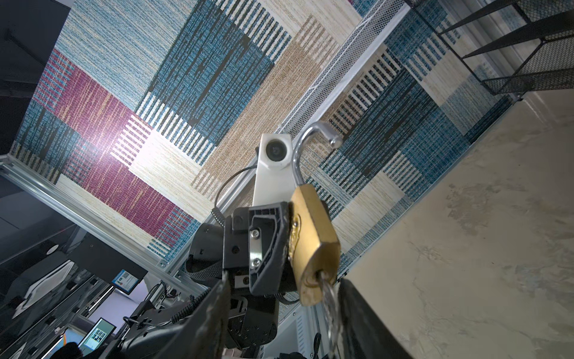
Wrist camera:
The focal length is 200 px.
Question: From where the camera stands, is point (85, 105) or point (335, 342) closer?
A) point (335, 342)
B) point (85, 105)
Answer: A

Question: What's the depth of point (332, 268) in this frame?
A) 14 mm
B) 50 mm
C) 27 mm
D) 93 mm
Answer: D

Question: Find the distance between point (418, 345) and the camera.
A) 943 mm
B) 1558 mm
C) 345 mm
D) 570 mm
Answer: C

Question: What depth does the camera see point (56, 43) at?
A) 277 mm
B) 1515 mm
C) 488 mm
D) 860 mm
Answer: C

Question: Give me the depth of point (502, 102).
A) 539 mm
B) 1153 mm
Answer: A

